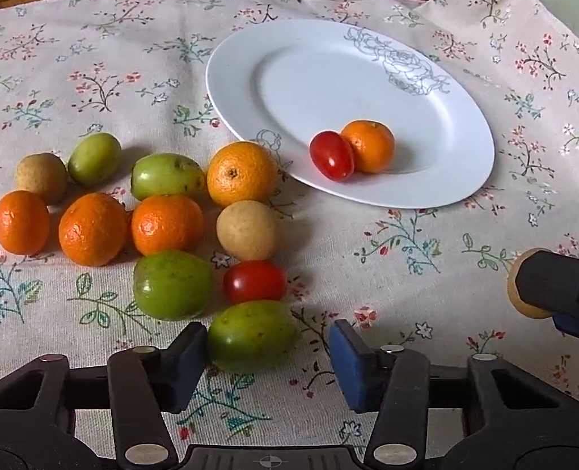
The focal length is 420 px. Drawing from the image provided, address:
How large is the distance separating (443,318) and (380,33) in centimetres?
29.0

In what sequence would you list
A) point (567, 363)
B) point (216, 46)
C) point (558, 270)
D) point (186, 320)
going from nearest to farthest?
point (558, 270)
point (186, 320)
point (567, 363)
point (216, 46)

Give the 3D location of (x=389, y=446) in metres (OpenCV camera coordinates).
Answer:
(0.017, 0.036, 0.064)

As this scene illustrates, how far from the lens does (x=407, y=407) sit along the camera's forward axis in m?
0.08

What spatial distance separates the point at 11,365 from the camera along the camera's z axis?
5.55 inches

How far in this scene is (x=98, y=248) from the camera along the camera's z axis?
0.16 metres

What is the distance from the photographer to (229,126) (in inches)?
8.81

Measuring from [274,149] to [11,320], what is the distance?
0.16 m

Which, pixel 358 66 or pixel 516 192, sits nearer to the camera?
pixel 516 192

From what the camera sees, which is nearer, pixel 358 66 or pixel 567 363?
pixel 567 363

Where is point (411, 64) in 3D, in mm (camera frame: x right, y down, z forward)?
(102, -139, 320)

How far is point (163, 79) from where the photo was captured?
0.853 feet

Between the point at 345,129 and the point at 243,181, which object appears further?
the point at 345,129

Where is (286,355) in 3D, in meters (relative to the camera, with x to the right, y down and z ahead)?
(-0.001, 0.046, 0.158)

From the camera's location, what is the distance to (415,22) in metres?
0.38

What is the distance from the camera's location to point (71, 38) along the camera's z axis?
0.928 feet

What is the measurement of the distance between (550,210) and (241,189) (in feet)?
0.70

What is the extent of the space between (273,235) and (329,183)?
4.8 centimetres

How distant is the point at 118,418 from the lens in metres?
0.07

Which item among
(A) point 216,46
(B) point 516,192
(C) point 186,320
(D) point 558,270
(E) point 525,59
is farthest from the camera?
(E) point 525,59

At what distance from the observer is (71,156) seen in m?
0.20

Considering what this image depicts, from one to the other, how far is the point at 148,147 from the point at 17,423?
0.615ft

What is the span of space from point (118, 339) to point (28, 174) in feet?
0.30
